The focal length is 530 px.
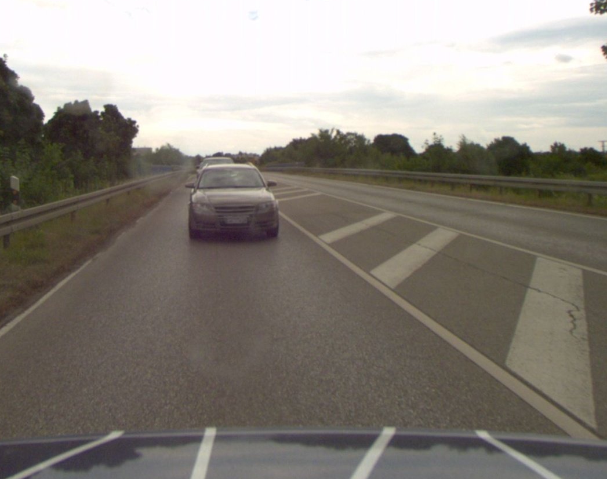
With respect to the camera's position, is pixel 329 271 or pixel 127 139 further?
pixel 127 139

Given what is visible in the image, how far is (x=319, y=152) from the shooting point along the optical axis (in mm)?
57174

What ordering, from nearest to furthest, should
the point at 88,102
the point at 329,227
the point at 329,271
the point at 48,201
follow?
the point at 329,271
the point at 329,227
the point at 48,201
the point at 88,102

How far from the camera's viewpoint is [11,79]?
20.7 m

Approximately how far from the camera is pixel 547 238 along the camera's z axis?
10.7m

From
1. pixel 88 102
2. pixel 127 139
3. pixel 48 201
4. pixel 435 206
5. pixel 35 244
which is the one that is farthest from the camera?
pixel 127 139

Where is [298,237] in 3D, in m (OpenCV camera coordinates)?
(-0.21, -0.07, 11.14)

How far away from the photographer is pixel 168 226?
12.8 m

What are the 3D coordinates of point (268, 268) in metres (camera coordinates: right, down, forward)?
(-0.61, 0.42, 8.05)

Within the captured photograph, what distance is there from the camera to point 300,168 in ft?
188

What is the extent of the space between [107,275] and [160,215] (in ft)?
26.4

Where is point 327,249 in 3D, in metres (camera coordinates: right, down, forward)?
(0.32, 0.15, 9.66)

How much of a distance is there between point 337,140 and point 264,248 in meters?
49.9

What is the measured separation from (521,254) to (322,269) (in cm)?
337

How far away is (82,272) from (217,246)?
114 inches

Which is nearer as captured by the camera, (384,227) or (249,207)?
(249,207)

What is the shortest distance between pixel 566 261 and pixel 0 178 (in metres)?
11.9

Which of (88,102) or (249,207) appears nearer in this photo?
(249,207)

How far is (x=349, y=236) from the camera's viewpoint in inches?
439

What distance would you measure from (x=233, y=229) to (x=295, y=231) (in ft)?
8.85

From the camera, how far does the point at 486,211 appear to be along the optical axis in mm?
15577

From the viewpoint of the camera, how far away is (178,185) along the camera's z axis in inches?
1258

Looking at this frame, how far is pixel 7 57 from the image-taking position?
784 inches
